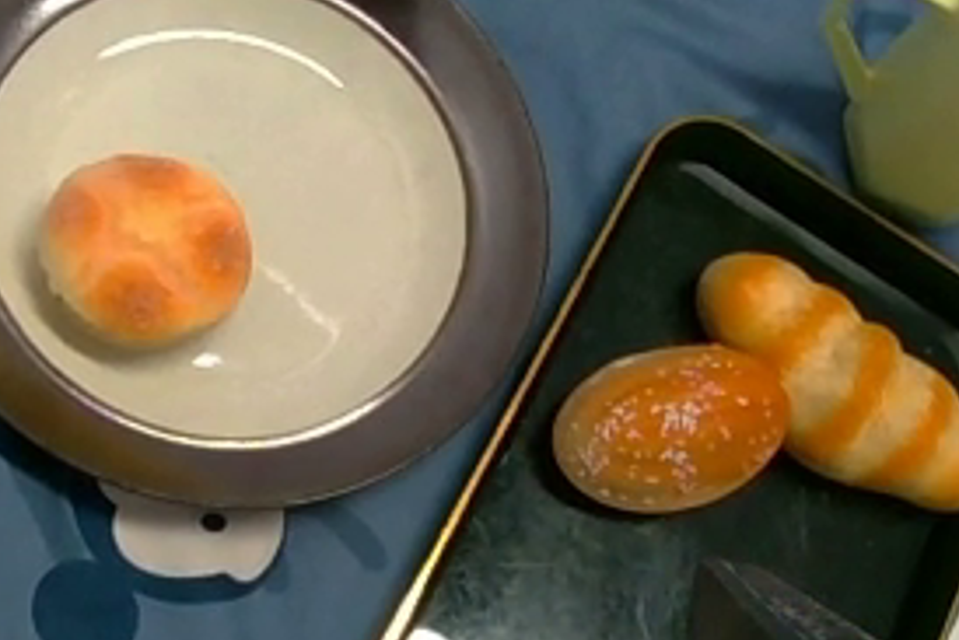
To bring the black gold-rimmed tray at pixel <544, 596> to the small round golden bun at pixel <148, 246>, should the robot move it toward the left or the right side of the image?
Left.
Check this for me: is the small round golden bun narrower than 10 cm?
Yes.
Which way, up or down in the image, would the small round golden bun have to slide to end up at the black gold-rimmed tray at pixel <544, 596>?
Down.
